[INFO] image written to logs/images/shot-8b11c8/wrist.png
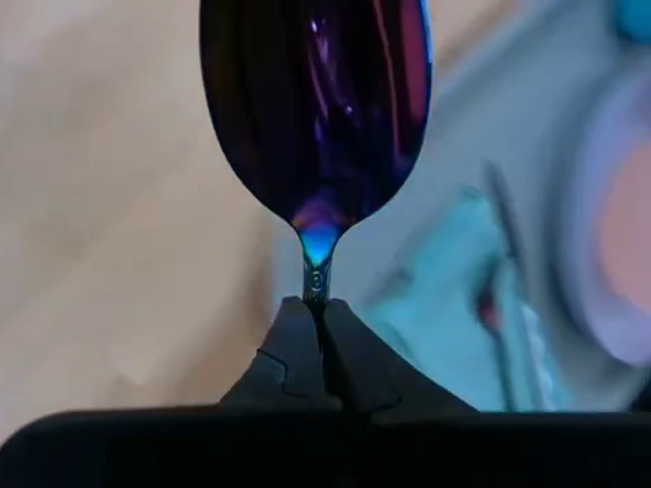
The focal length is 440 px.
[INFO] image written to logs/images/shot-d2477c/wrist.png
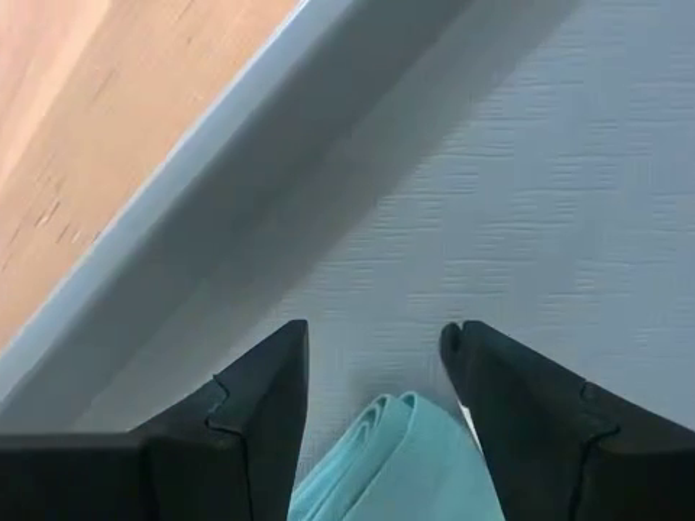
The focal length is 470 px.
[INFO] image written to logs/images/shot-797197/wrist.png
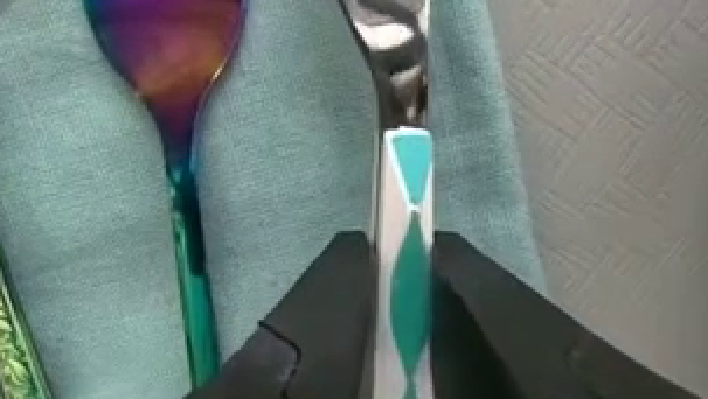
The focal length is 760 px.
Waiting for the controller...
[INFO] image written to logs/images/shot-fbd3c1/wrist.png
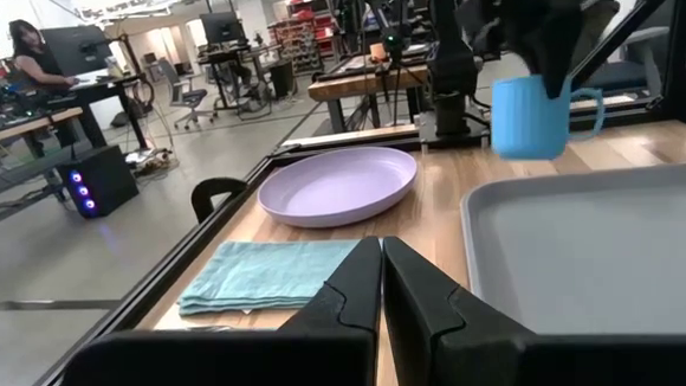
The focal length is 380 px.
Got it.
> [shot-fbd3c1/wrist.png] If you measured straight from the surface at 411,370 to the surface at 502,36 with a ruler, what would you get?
Approximately 42.5 centimeters
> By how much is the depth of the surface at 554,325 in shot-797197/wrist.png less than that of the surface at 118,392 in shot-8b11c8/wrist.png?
12.7 centimeters
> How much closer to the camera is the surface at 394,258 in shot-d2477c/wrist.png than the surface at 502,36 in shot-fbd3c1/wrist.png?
28.8 centimeters
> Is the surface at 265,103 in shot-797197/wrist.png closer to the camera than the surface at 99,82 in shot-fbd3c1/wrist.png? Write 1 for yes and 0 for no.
1
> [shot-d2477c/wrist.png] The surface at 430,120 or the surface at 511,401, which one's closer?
The surface at 511,401
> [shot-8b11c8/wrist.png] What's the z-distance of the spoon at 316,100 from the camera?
Approximately 9.5 centimeters
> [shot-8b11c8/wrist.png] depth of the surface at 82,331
Approximately 19.1 centimeters
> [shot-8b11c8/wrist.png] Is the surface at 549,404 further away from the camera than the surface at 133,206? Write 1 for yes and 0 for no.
1
